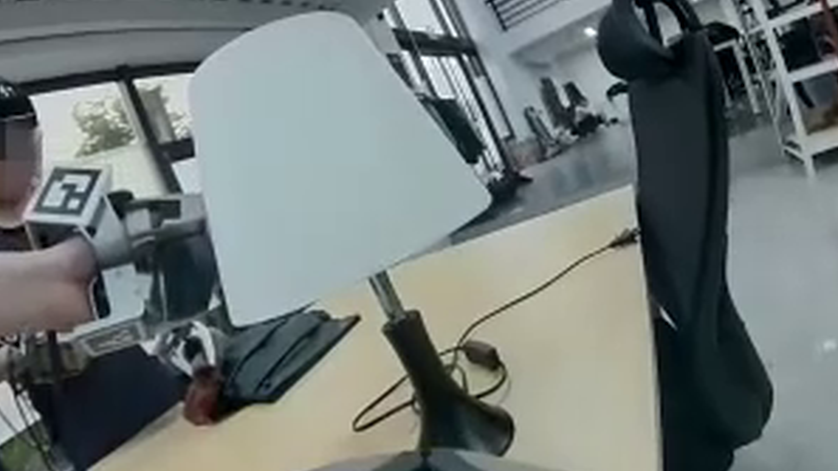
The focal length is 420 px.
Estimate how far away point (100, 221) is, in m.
0.294
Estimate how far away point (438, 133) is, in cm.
27.9
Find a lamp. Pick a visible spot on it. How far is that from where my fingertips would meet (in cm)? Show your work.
Where the fingertips would meet: at (400, 443), depth ≈ 10.7 cm
Lamp: at (339, 167), depth ≈ 23.2 cm
Forward = object depth - fingertip depth = 23.2 - 10.7 = 12.5 cm
Right of the fingertips ≈ -4.1 cm
Down from the fingertips ≈ -9.5 cm
Total distance = √(forward² + right² + down²) = √(12.5² + (-4.1)² + (-9.5)²) = 16.2 cm
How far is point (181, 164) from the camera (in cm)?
279.7
